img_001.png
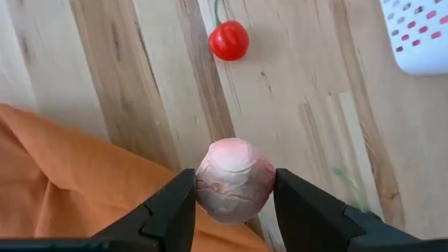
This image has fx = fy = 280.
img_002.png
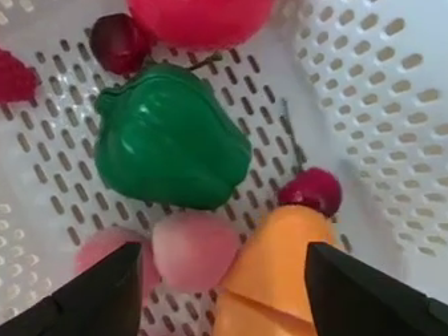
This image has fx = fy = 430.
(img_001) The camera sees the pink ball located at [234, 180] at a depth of 10 centimetres.
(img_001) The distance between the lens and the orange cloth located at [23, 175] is 19 centimetres.
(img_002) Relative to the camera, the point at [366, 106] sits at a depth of 16 centimetres.
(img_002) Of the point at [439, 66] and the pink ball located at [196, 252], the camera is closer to the point at [439, 66].
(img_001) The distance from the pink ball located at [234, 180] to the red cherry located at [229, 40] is 11 centimetres.
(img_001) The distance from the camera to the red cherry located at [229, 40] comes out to 18 centimetres.
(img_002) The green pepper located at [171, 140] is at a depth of 14 centimetres.
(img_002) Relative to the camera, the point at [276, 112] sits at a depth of 18 centimetres.
